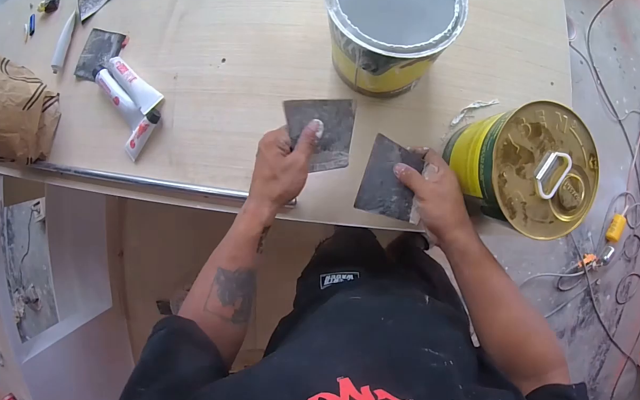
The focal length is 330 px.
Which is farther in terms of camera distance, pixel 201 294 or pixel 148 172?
pixel 148 172

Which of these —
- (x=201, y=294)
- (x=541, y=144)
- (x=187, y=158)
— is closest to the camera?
(x=541, y=144)

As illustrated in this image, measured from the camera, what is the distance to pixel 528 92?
1.592ft

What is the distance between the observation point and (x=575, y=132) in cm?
29.8

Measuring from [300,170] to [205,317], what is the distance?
8.24 inches

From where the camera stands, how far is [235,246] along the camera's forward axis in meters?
0.37

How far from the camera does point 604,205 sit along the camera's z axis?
1.31 meters

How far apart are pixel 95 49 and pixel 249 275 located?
0.60m

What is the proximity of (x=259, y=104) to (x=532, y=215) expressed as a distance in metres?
0.44

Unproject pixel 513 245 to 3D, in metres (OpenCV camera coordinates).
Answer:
(0.905, 0.225, 1.334)

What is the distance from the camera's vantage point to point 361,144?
514 mm

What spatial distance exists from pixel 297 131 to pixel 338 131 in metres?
0.06

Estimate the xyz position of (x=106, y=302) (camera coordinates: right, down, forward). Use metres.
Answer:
(-1.079, 0.510, 1.309)

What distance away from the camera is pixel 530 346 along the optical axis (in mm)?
288

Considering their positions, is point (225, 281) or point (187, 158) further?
point (187, 158)

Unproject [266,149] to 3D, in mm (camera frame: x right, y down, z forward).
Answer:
(-66, -60, 389)

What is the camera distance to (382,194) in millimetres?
450

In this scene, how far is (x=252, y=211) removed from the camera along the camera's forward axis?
0.38 meters

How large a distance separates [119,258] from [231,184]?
1213mm

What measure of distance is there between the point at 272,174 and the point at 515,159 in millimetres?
279

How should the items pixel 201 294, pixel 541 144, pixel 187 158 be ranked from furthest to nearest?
pixel 187 158, pixel 201 294, pixel 541 144

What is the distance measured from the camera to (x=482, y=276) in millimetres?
336
